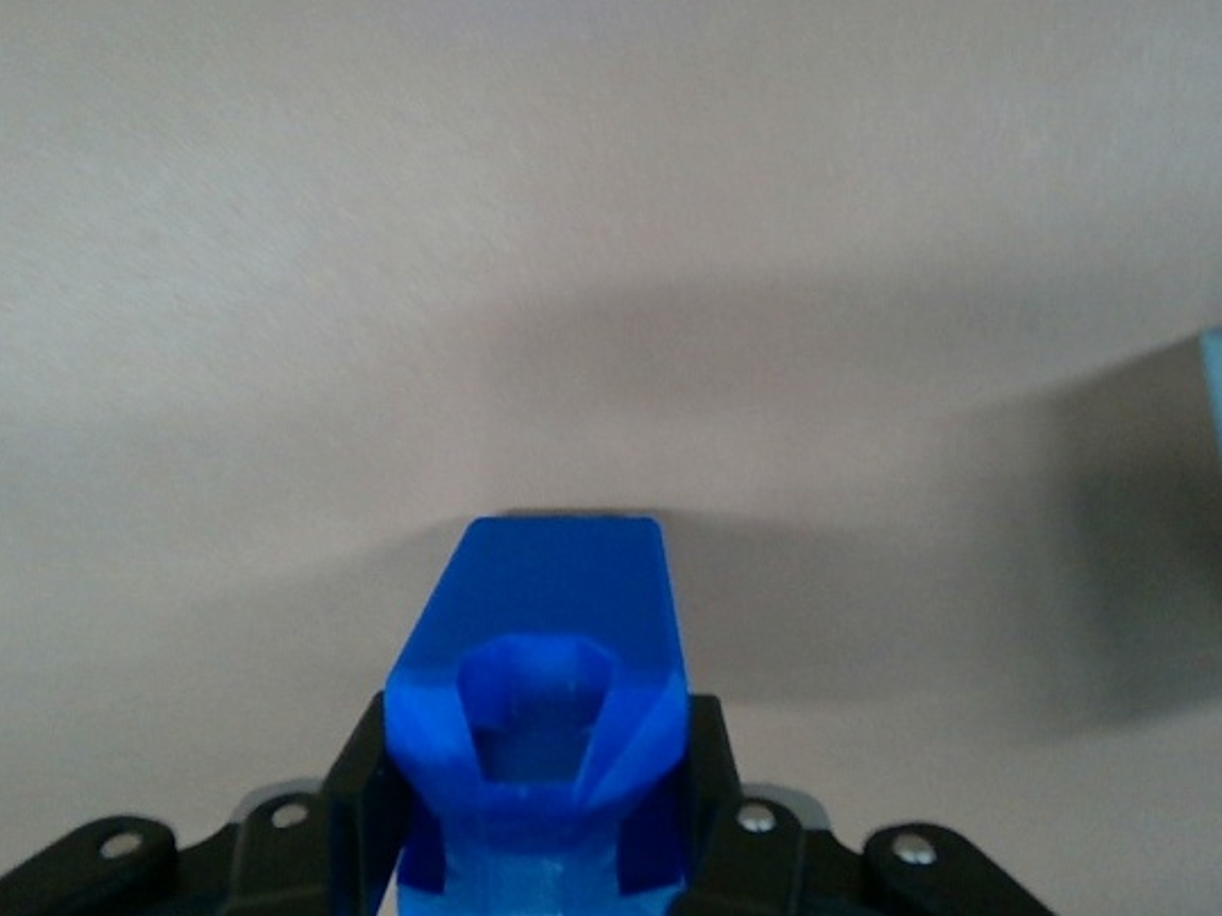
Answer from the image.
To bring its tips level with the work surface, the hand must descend seven centimetres.
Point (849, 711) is zero centimetres above the work surface.
